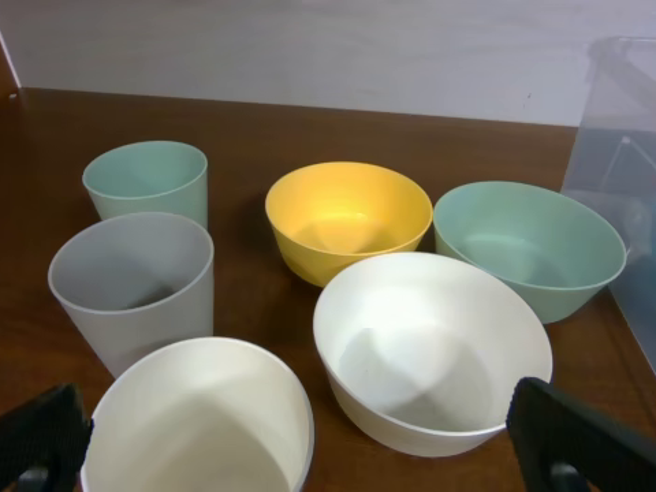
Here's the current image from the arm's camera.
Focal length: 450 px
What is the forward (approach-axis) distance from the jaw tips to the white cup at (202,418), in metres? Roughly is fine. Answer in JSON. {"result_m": 0.07}
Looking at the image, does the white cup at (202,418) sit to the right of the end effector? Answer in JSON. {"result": false}
